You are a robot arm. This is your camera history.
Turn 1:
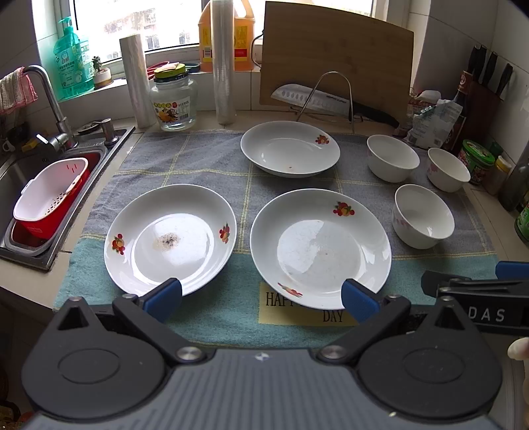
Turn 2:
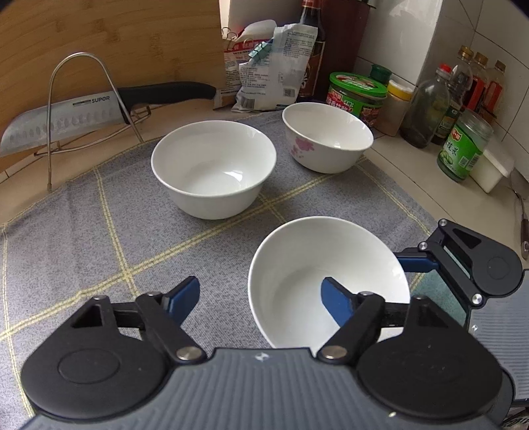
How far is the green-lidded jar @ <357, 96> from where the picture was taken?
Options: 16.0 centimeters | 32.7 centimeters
32.7 centimeters
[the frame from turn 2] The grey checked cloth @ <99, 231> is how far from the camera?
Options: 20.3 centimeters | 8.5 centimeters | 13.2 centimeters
20.3 centimeters
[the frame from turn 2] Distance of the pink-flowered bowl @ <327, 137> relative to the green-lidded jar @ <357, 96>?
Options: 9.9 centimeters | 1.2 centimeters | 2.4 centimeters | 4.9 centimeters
9.9 centimeters
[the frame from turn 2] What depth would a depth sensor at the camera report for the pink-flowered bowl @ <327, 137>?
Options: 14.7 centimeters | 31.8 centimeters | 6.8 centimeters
31.8 centimeters
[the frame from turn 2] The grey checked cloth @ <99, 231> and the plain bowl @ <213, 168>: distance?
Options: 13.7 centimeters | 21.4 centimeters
13.7 centimeters
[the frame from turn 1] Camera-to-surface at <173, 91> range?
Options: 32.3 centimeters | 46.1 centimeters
46.1 centimeters
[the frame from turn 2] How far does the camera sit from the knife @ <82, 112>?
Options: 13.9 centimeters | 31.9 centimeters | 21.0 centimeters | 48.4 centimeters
21.0 centimeters
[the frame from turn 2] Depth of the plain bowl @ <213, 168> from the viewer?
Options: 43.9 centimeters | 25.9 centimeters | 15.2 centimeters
25.9 centimeters
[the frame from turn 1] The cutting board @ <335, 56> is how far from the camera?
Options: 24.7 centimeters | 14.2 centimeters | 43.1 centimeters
43.1 centimeters
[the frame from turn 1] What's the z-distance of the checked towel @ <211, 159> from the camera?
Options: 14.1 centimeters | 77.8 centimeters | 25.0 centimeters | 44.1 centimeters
44.1 centimeters
